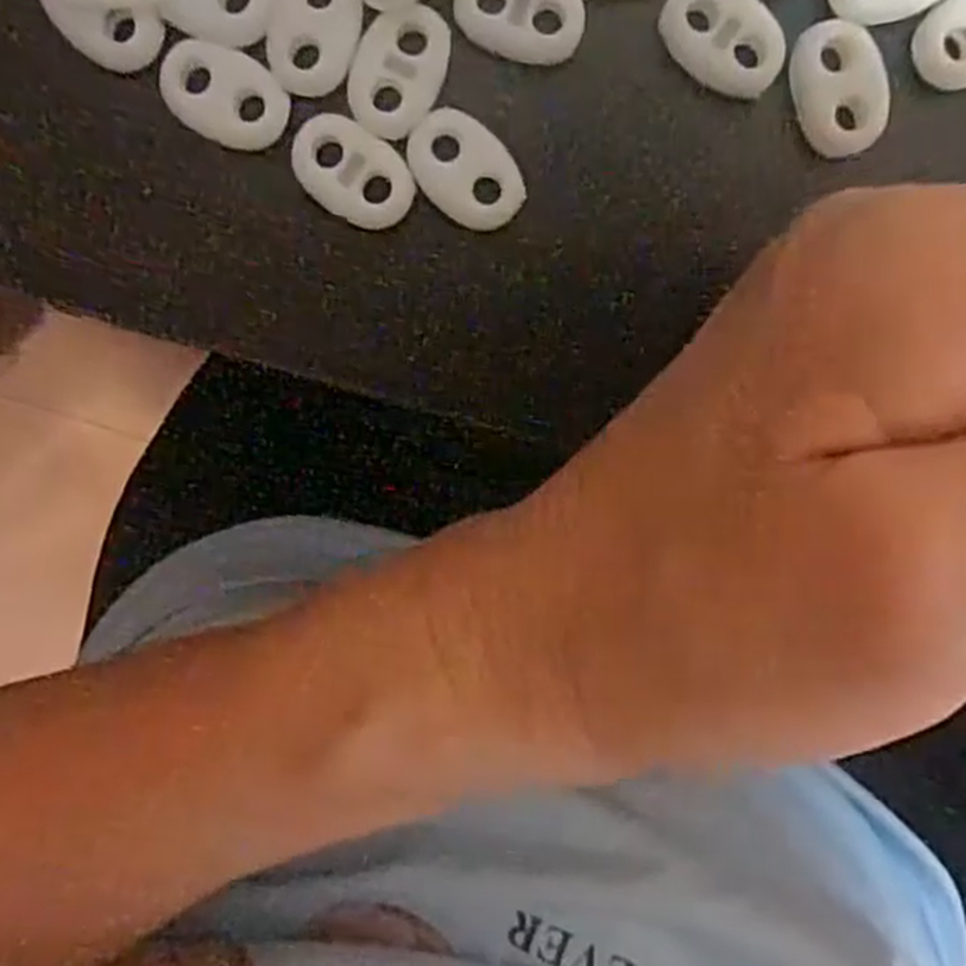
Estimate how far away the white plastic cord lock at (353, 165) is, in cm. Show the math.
Edges: (295, 134), (410, 209)
True size: about 2.4 cm
Size in pixels = sqrt((410 - 295)^2 + (209 - 134)^2) = 137 px
Focal length: about 950 px
Distance from the camera = focal length * true size / size in pixels = 950 * 2.4 / 137 = 16.6 cm
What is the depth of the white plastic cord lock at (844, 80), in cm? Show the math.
Edges: (838, 19), (838, 159)
True size: about 2.4 cm
Size in pixels = 159 - 19 = 140 px
Distance from the camera = focal length * true size / size in pixels = 950 * 2.4 / 140 = 16.3 cm
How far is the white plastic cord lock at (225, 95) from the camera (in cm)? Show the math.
Edges: (160, 66), (287, 124)
True size: about 2.4 cm
Size in pixels = sqrt((287 - 160)^2 + (124 - 66)^2) = 140 px
Distance from the camera = focal length * true size / size in pixels = 950 * 2.4 / 140 = 16.3 cm
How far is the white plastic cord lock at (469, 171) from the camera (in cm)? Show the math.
Edges: (419, 125), (512, 218)
True size: about 2.3 cm
Size in pixels = sqrt((512 - 419)^2 + (218 - 125)^2) = 132 px
Distance from the camera = focal length * true size / size in pixels = 950 * 2.3 / 132 = 16.6 cm
